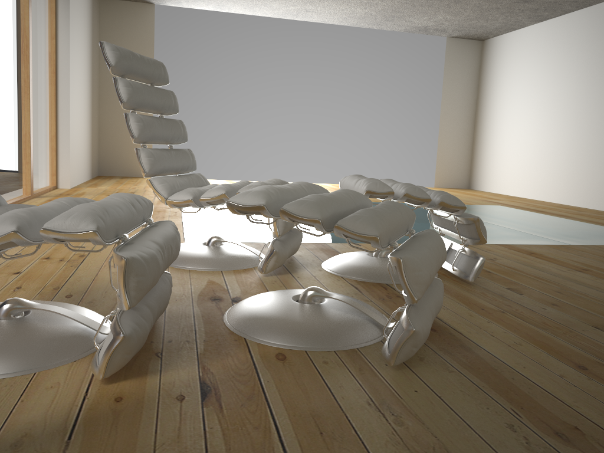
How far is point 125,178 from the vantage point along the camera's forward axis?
23.8 feet

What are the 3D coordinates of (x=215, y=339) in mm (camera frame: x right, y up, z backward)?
(-247, -368, -1497)

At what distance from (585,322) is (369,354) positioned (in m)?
0.90

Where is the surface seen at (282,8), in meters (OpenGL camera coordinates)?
(-0.27, 2.80, -7.25)

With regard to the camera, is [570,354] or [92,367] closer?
[92,367]

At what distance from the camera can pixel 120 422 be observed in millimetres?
1034

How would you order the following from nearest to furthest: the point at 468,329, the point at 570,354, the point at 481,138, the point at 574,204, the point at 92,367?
1. the point at 92,367
2. the point at 570,354
3. the point at 468,329
4. the point at 574,204
5. the point at 481,138

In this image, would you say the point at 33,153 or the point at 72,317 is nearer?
the point at 72,317

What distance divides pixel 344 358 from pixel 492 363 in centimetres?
41

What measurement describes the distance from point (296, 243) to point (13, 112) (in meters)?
2.77

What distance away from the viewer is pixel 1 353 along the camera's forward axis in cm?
124

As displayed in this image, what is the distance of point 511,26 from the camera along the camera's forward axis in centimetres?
760

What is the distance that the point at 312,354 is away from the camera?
1.43 m

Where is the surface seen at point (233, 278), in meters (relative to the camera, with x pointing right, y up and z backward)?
(-0.29, -0.28, -2.19)

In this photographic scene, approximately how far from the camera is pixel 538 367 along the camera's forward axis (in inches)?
55.7

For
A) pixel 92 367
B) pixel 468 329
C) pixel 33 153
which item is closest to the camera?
pixel 92 367

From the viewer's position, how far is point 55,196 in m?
4.75

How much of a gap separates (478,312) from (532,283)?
642 mm

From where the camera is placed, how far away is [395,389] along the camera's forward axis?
124 cm

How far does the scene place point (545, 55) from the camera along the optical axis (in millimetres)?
7155

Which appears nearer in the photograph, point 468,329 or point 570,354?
point 570,354

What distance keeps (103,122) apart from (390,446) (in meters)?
7.28

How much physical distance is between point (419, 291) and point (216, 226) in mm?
2379
